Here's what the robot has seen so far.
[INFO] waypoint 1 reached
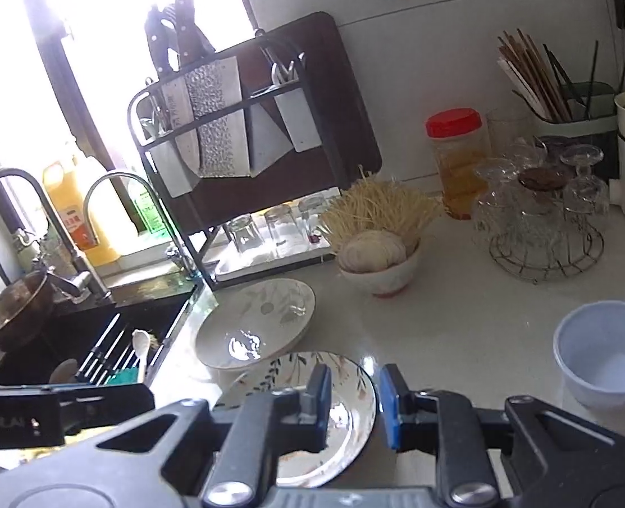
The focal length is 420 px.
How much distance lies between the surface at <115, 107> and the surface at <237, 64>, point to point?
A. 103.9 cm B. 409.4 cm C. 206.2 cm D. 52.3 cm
D
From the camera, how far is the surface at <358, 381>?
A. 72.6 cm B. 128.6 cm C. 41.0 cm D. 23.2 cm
C
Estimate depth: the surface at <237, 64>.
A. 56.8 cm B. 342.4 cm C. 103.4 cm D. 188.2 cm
A
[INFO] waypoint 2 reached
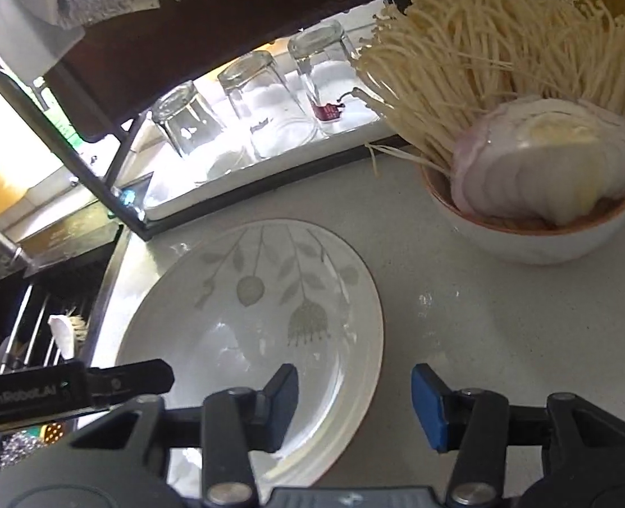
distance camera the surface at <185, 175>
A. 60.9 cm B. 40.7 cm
B
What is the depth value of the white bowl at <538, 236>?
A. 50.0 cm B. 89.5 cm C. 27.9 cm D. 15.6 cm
D
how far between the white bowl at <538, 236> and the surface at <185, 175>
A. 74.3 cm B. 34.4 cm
B
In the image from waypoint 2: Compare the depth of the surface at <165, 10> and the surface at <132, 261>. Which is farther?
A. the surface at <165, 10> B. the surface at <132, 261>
B
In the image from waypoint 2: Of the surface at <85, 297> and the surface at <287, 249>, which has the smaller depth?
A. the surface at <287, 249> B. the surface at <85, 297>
A
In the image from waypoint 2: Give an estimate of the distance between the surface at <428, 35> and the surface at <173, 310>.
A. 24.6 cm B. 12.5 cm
A
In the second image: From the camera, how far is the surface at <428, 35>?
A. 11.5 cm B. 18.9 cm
B
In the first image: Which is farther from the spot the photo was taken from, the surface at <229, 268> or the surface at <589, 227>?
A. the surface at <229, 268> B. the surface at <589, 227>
A
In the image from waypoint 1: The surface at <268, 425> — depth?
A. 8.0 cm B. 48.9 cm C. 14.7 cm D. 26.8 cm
A
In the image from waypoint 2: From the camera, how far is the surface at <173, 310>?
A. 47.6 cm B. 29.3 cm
B
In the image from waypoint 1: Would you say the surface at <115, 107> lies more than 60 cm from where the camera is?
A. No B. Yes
B
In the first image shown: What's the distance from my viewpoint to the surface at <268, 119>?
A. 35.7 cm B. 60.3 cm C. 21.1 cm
B
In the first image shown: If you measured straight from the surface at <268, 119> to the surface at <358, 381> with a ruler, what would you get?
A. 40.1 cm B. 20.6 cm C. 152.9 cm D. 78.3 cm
A
